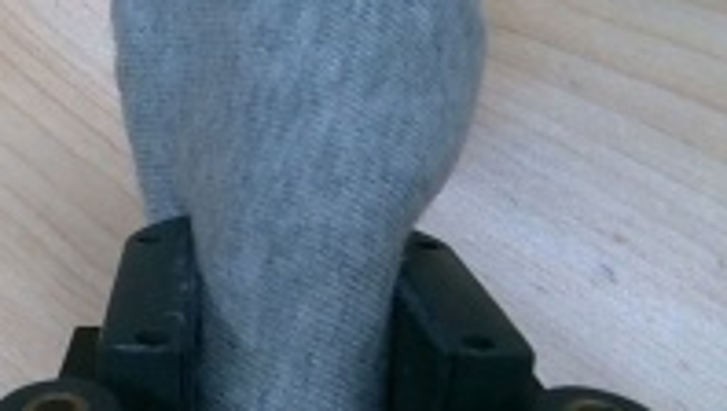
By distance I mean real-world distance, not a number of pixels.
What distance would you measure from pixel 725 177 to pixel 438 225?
59 mm

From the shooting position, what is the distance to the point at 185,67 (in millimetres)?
93

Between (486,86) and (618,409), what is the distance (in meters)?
0.113

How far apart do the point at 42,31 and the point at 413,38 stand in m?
0.117

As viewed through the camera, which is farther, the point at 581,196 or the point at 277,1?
the point at 581,196

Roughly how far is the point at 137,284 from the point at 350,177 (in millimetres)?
25

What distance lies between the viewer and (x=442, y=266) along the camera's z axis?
0.313ft

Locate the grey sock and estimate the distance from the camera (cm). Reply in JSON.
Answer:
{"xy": [291, 188], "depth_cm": 8.4}

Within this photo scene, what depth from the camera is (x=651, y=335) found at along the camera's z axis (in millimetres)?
167

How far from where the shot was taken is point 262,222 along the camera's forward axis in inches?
3.34

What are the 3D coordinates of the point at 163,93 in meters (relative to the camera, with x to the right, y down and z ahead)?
(-0.024, -0.014, 0.096)

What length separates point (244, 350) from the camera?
0.085 meters

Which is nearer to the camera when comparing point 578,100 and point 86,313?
point 86,313

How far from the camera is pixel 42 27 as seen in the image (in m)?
0.172

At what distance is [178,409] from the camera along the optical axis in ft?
0.240

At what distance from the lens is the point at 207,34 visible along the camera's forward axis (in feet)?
0.293

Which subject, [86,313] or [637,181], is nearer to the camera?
[86,313]

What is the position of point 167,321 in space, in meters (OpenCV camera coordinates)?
(-0.019, 0.011, 0.077)
